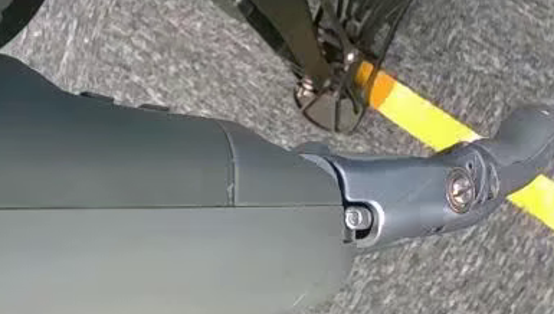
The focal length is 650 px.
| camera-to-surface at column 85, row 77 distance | 93.5 cm |
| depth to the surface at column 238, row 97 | 77.7 cm |
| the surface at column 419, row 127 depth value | 63.8 cm |
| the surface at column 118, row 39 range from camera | 88.4 cm |
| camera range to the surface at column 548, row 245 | 57.7 cm |
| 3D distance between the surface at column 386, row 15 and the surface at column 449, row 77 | 8.8 cm |
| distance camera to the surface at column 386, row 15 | 62.2 cm |
